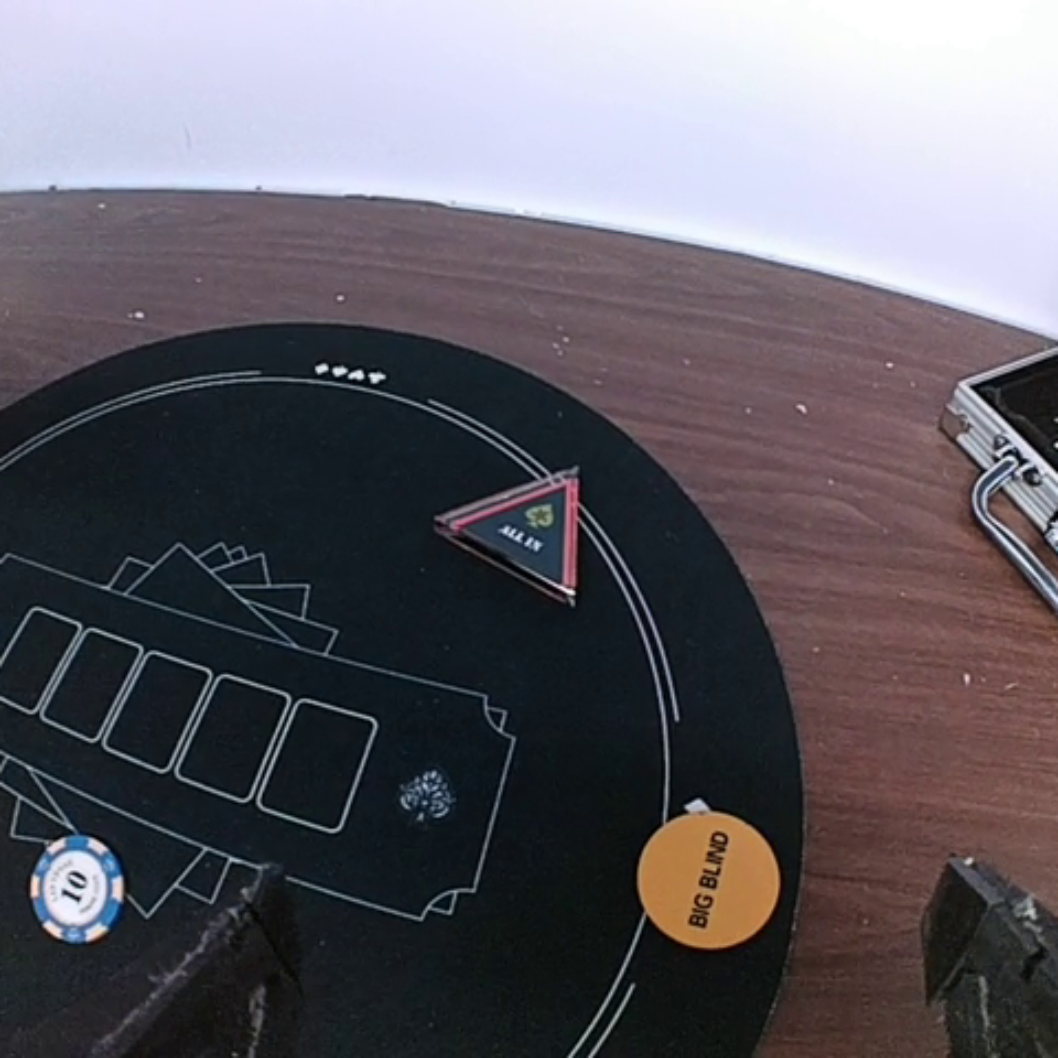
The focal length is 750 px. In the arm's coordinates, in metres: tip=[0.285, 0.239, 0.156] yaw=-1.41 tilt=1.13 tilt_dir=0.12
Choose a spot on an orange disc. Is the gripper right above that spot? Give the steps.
Orange disc: pixel (708, 871)
Going straight down, the gripper lands at: (583, 1001)
Offset right in the image ≈ 0.040 m
Offset up in the image ≈ 0.043 m
Image right, in the arm's axes = (cos(yaw), sin(yaw)) = (cos(-1.41), sin(-1.41)) = (0.160, -0.987)
Image up, in the arm's axes = (-sin(yaw), cos(yaw)) = (0.987, 0.160)
Move = offset right · image right + offset up · image up = 0.040 · (0.160, -0.987) + 0.043 · (0.987, 0.160) = (0.049, -0.033) m
Goal = tip + move = (0.285, 0.239) + (0.049, -0.033) = (0.334, 0.206) m
Length of the move = √(0.049² + (-0.033)²) = 0.059 m
Lined up (within 0.02 m)? 0.059 ≥ 0.02, so no
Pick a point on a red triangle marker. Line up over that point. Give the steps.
Red triangle marker: pixel (521, 530)
Going straight down, the gripper lands at: (583, 1001)
Offset right in the image ≈ -0.029 m
Offset up in the image ≈ 0.183 m
Image right, in the arm's axes = (cos(yaw), sin(yaw)) = (cos(-1.41), sin(-1.41)) = (0.160, -0.987)
Image up, in the arm's axes = (-sin(yaw), cos(yaw)) = (0.987, 0.160)
Move = offset right · image right + offset up · image up = -0.029 · (0.160, -0.987) + 0.183 · (0.987, 0.160) = (0.176, 0.058) m
Goal = tip + move = (0.285, 0.239) + (0.176, 0.058) = (0.461, 0.297) m
Length of the move = √(0.176² + 0.058²) = 0.185 m
Lined up to begin with (within 0.02 m)? 0.185 ≥ 0.02, so no
